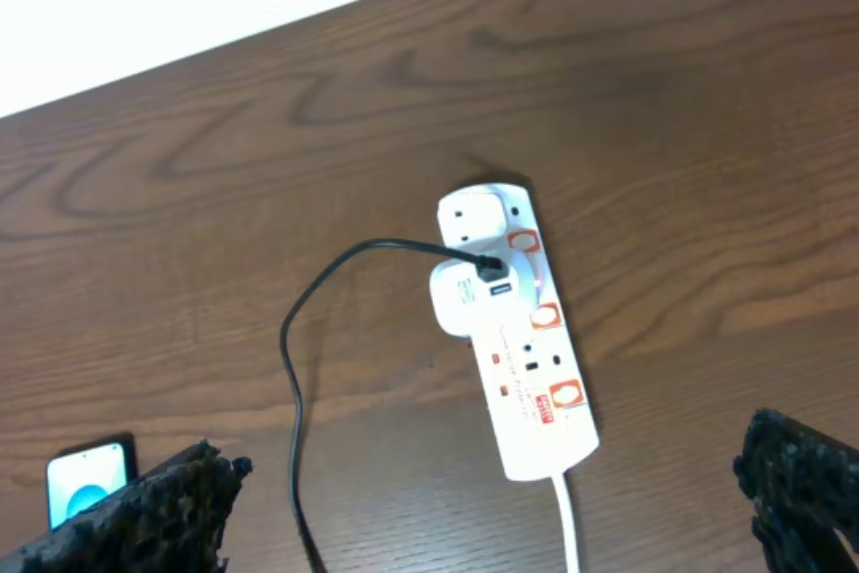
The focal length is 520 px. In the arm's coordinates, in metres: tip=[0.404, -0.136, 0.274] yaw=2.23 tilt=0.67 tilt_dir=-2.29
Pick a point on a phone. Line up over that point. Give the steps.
Phone: pixel (91, 468)
Going straight down, the gripper lands at: (522, 425)
Gap right in the image ≈ -0.345 m
Gap up in the image ≈ -0.040 m
Image right, in the arm's axes = (cos(yaw), sin(yaw)) = (cos(2.23), sin(2.23)) = (-0.612, 0.790)
Image up, in the arm's axes = (-sin(yaw), cos(yaw)) = (-0.790, -0.612)
Move = gap right × image right + gap up × image up = -0.345 × (-0.612, 0.790) + (-0.040) × (-0.790, -0.612) = (0.243, -0.248) m
Target = tip + move = (0.404, -0.136) + (0.243, -0.248) = (0.647, -0.384) m
Length of the move = √(0.243² + (-0.248)²) = 0.347 m
Already lined up (within 0.02 m)? 0.347 ≥ 0.02, so no
